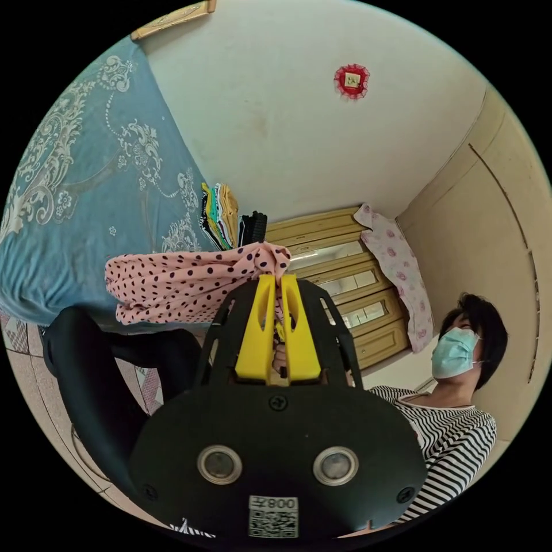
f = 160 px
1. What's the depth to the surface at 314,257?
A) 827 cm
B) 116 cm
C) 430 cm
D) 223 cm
D
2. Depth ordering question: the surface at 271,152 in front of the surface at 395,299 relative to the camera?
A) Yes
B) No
A
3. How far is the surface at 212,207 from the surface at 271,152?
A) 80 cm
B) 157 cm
A
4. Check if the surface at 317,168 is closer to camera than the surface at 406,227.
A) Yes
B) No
A
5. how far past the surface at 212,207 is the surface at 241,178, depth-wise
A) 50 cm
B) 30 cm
B
